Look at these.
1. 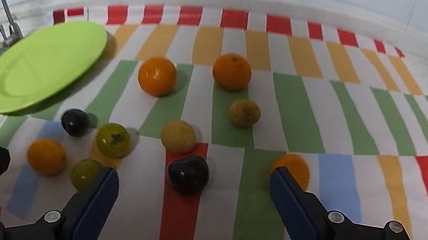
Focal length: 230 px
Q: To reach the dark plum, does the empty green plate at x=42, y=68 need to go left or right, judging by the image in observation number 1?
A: Right
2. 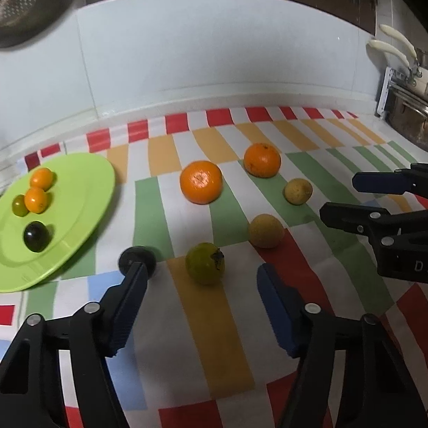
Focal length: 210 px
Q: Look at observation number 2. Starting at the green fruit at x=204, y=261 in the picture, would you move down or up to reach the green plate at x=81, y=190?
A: Up
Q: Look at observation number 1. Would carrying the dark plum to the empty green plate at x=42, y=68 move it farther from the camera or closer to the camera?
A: Farther
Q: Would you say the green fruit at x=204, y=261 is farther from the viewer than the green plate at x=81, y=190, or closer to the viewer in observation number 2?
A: Closer
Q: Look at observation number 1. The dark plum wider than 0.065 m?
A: Nope
